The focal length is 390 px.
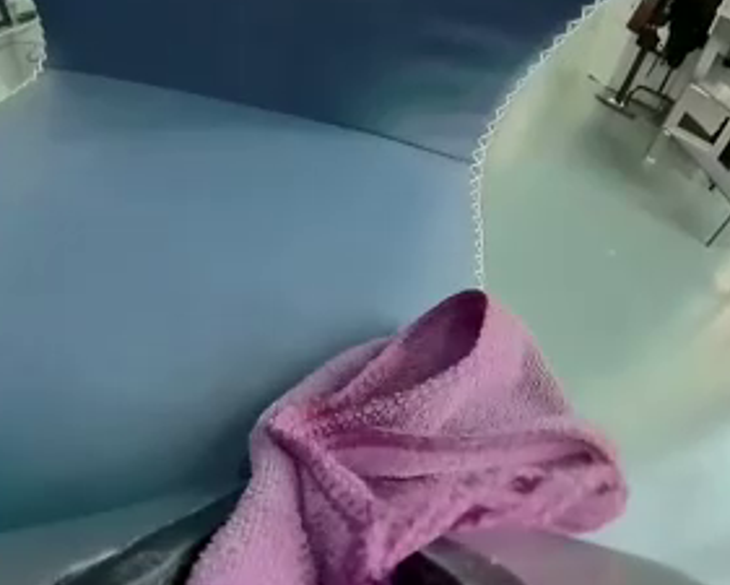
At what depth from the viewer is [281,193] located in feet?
0.660

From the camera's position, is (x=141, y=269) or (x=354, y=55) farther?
(x=354, y=55)

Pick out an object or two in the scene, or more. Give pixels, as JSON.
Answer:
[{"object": "cloth", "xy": [372, 490]}, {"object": "seat", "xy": [61, 302]}]

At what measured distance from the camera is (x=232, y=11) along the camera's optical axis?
20.7cm

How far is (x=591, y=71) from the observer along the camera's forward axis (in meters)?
2.752

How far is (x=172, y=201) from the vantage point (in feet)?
0.595

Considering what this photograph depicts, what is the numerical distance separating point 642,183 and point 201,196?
188.8 centimetres

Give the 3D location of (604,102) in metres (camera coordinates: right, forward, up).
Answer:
(1.598, 2.286, 1.215)

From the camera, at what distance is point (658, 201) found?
1.412 metres

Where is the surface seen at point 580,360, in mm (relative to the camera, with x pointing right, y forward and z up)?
(468, 812, -144)

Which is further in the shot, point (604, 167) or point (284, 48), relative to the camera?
point (604, 167)

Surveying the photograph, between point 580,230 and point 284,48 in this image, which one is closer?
point 284,48

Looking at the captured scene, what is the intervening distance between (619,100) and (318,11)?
2.897 metres

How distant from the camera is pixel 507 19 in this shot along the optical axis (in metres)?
0.192

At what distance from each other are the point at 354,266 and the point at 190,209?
0.287ft

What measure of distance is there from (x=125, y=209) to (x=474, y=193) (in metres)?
0.202

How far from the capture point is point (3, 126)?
19.5 cm

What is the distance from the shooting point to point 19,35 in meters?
1.483
